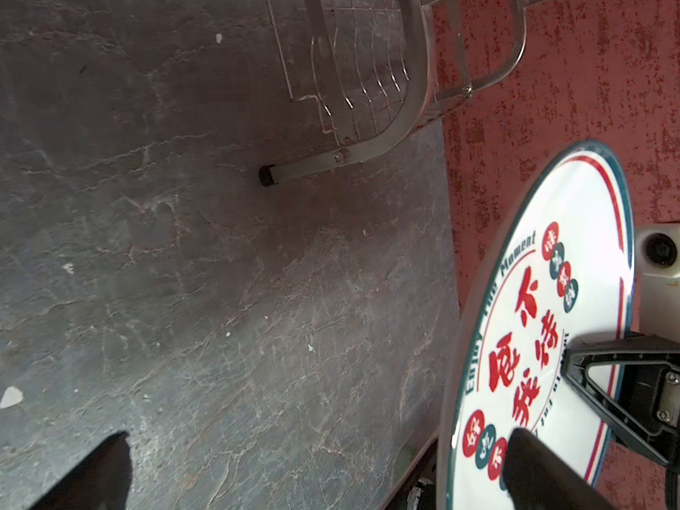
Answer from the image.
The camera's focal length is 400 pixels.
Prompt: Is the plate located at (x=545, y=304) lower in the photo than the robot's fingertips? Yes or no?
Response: no

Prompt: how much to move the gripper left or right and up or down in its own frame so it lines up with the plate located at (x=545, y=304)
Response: right 111 mm, then down 31 mm

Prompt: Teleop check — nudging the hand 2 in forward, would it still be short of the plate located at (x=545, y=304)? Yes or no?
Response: yes

